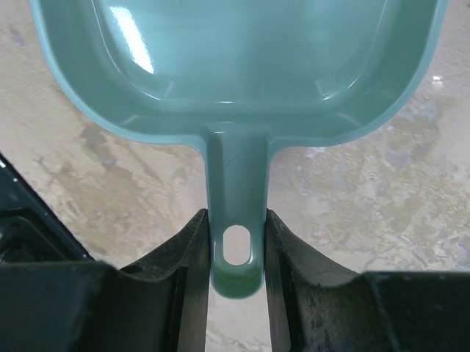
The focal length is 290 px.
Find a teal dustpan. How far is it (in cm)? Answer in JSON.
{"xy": [240, 81], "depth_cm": 13.0}
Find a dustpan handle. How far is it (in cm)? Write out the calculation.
Position in the image: (237, 154)
Edges: (209, 212), (265, 210)
Apparent size = sqrt((265 - 209)^2 + (212 - 210)^2) = 56 px
Actual size: about 2.4 cm
Distance = focal length * actual size / apparent size = 290 * 2.4 / 56 = 12.4 cm
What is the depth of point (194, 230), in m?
0.110
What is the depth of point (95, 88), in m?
0.112
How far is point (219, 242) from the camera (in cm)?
13.3
